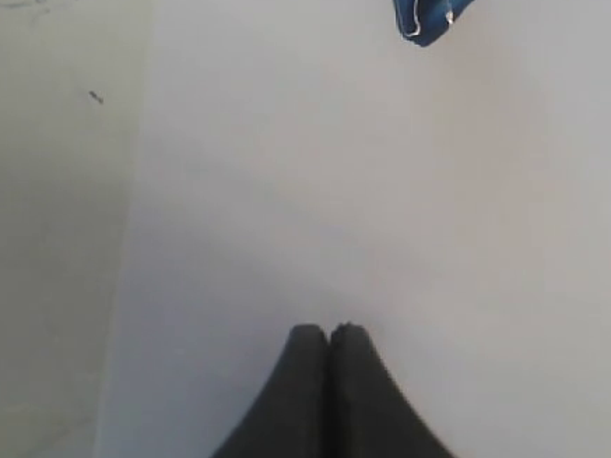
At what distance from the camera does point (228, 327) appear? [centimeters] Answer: 12.7
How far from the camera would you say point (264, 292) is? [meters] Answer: 0.131
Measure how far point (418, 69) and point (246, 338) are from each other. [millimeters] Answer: 79
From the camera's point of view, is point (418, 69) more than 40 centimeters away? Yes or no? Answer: No
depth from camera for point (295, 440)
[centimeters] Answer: 8.2
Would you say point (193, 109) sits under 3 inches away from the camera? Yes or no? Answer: No
